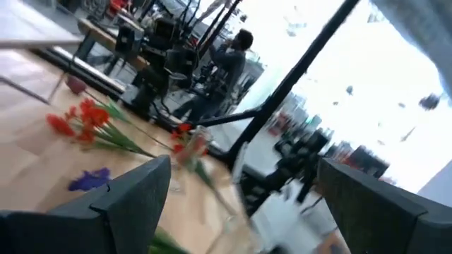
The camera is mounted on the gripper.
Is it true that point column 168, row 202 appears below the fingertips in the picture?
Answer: Yes.
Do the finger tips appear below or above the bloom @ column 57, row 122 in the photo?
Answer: Below.
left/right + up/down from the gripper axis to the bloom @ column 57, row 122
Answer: Left by 0.318 meters and down by 0.073 meters.
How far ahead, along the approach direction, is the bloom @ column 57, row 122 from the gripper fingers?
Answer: About 0.291 meters.
